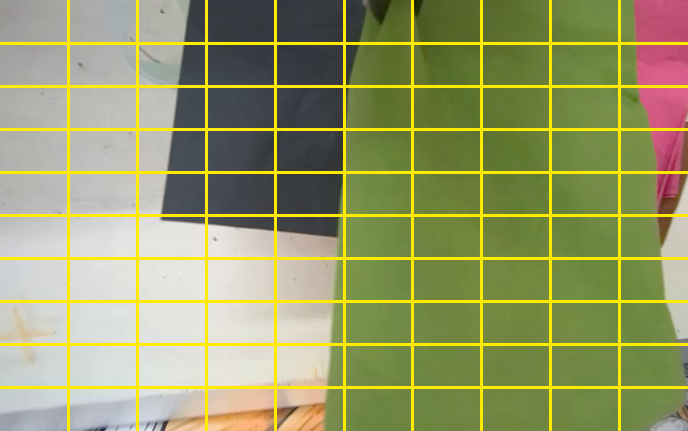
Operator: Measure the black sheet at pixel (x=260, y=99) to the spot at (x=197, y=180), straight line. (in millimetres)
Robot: 40mm
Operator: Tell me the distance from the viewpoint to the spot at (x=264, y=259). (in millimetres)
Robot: 254mm
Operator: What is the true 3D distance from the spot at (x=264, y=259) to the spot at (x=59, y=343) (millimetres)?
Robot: 142mm
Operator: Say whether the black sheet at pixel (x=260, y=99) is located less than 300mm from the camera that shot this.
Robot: yes
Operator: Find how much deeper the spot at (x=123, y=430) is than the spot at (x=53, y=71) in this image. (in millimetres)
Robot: 72mm
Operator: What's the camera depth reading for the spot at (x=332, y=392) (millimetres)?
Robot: 74mm
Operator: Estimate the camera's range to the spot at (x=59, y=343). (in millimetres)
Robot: 273mm
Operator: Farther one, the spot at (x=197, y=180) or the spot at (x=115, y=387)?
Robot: the spot at (x=115, y=387)
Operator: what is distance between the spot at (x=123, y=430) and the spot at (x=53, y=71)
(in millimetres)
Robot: 231mm
